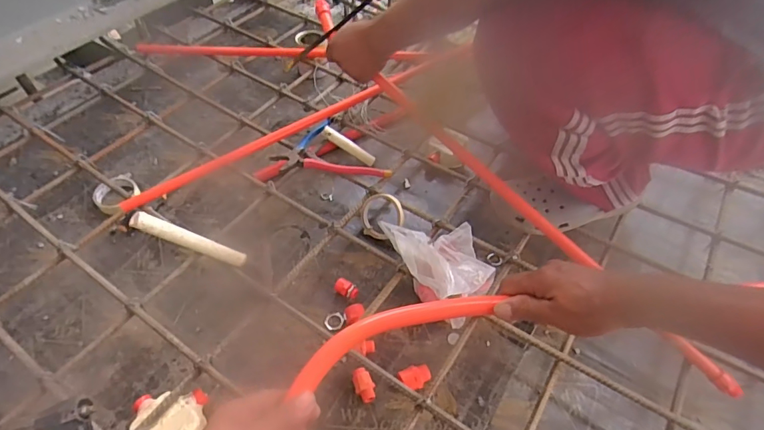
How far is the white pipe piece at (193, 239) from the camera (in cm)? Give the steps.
Opposite edges: (131, 216), (245, 261)
Real size ≈ 20.0 cm
Apparent size = √((245 - 131)² + (261 - 216)²) = 123 px
Focal length ≈ 450 px
Depth = focal length · real size / apparent size = 450 · 20.0 / 123 = 73.2 cm
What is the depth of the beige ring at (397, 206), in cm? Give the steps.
Opposite edges: (382, 193), (382, 240)
Real size ≈ 9.4 cm
Apparent size = 240 - 193 = 47 px
Depth = focal length · real size / apparent size = 450 · 9.4 / 47 = 90.0 cm
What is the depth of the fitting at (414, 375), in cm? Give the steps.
Opposite edges: (402, 382), (429, 369)
Real size ≈ 4.9 cm
Apparent size = √((429 - 402)² + (382 - 369)²) = 30 px
Depth = focal length · real size / apparent size = 450 · 4.9 / 30 = 73.5 cm
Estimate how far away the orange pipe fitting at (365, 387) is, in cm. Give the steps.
Opposite edges: (360, 367), (369, 403)
Real size ≈ 5.9 cm
Apparent size = √((369 - 360)² + (403 - 367)²) = 37 px
Depth = focal length · real size / apparent size = 450 · 5.9 / 37 = 71.8 cm
